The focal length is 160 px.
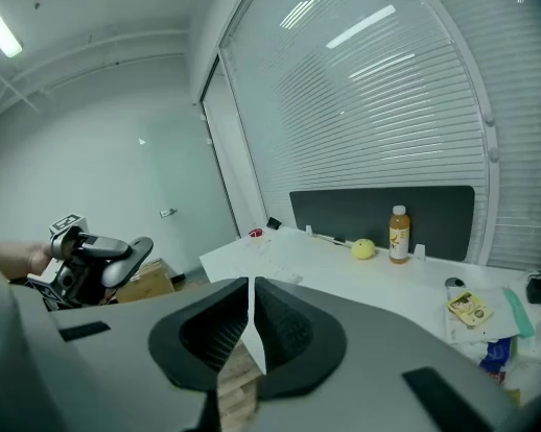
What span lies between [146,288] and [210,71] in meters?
2.31

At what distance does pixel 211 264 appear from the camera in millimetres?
780

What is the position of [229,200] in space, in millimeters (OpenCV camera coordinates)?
(-506, -185, 1896)

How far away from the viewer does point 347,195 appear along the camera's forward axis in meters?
0.57

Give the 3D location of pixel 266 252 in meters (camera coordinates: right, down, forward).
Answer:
(-0.017, 0.178, 0.774)

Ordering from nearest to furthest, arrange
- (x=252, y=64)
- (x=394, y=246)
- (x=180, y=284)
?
(x=394, y=246) → (x=252, y=64) → (x=180, y=284)

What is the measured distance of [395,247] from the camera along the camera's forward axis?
42.7 centimetres

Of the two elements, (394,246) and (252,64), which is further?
(252,64)

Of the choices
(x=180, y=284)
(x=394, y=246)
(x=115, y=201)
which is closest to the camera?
(x=394, y=246)

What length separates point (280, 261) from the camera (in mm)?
667

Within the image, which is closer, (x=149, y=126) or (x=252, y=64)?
(x=252, y=64)

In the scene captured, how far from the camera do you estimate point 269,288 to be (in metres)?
0.09

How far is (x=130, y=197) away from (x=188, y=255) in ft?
3.24

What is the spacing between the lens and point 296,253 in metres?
0.70

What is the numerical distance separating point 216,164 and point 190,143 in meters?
0.41

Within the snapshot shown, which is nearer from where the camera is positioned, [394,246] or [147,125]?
[394,246]

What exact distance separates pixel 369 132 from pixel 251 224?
1.85 m

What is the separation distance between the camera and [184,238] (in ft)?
5.71

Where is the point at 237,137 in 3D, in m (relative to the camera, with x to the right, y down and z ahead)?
(-0.379, -0.935, 1.717)

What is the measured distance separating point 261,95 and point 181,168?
1.33 metres

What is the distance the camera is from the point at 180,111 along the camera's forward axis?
1511 millimetres

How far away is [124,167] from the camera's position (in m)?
1.33

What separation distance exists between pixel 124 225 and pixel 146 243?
6.329ft
